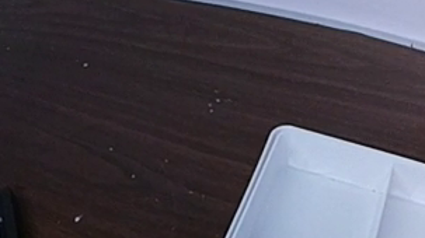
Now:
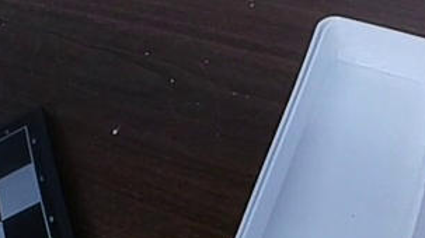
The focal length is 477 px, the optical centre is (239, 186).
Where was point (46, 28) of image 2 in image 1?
[18, 114]
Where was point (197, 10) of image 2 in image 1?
[160, 112]
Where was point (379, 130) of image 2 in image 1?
[323, 231]
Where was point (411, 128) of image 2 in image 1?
[353, 229]
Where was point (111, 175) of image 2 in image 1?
out of view
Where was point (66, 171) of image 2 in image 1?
out of view
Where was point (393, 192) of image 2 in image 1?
out of view
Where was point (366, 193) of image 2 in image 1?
out of view
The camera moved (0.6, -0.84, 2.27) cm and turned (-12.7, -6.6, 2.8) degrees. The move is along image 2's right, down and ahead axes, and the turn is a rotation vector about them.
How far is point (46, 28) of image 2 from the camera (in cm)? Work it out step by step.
Same point in image 1: (18, 114)
Lens distortion: too large to triangulate
Estimated depth ≈ 37.6 cm
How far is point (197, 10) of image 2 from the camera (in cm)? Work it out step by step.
Same point in image 1: (160, 112)
Lens distortion: too large to triangulate
Estimated depth ≈ 35.5 cm
